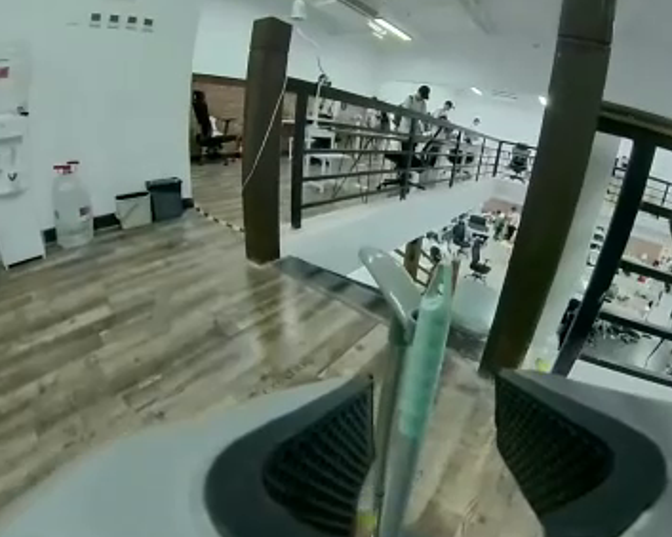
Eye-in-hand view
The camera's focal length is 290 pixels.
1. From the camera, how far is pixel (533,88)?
around 386 centimetres
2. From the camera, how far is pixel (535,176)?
around 60 centimetres
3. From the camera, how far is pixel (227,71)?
around 427 centimetres
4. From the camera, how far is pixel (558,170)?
around 55 centimetres
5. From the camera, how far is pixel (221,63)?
around 414 centimetres
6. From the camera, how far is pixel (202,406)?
around 90 centimetres
